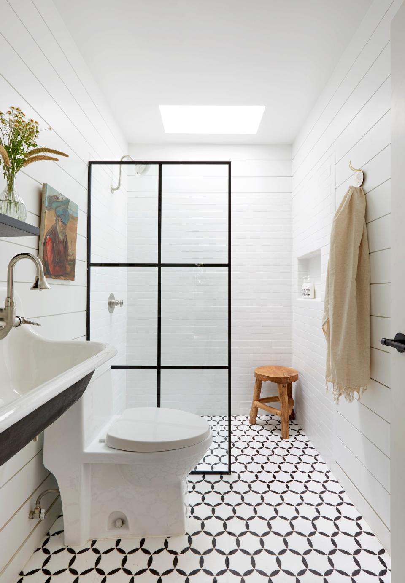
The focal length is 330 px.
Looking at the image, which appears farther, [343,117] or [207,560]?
[343,117]

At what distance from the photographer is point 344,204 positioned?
5.57 ft

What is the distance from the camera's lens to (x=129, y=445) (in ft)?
4.78

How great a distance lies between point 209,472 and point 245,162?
2624 mm

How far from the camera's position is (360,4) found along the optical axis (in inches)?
64.4

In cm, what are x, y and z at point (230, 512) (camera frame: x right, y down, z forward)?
(14, 116, 172)

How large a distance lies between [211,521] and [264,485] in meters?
0.45

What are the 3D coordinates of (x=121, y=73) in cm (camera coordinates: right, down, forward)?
(-53, -142, 213)

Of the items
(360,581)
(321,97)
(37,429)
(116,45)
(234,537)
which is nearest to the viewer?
(37,429)

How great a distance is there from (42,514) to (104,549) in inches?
12.5

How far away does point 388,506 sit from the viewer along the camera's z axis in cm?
141

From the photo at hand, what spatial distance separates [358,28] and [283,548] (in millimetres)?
2646

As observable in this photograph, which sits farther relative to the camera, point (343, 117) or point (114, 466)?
point (343, 117)

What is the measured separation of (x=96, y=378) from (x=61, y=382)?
91cm

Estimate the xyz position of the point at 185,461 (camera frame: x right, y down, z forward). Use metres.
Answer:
(-0.08, 0.77, 1.47)

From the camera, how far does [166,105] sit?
2.52 meters

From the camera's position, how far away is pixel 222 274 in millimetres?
2043

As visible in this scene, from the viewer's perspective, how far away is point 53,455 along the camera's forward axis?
1.48 metres

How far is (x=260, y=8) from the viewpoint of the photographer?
5.46ft

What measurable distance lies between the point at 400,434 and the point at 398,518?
0.94ft

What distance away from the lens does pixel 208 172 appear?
6.59 feet

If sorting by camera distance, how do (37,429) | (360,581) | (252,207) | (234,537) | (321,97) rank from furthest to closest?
(252,207)
(321,97)
(234,537)
(360,581)
(37,429)

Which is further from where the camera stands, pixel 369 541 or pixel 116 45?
pixel 116 45
